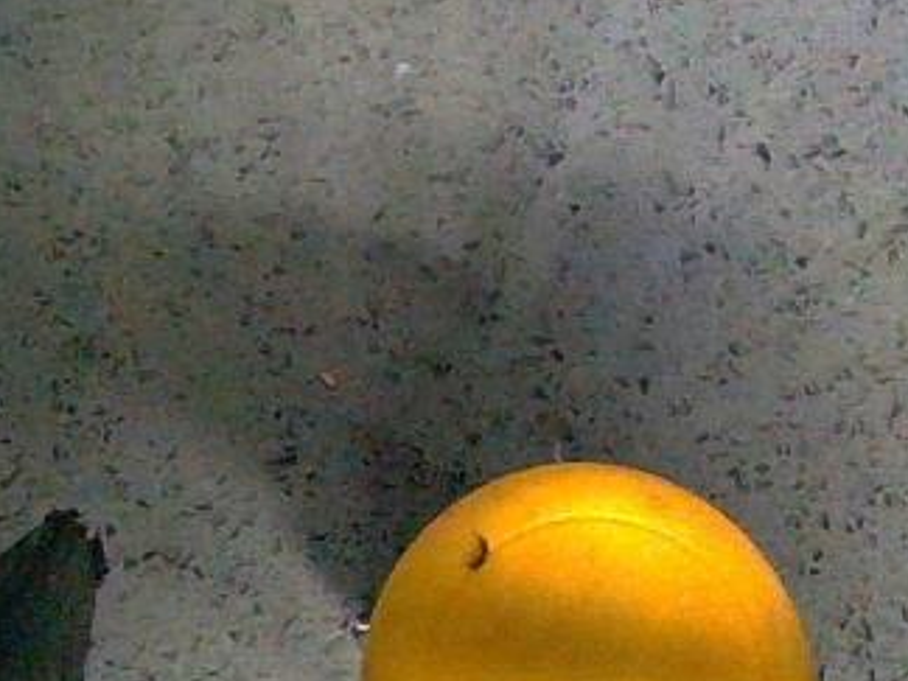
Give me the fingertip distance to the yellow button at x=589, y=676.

1.7 centimetres

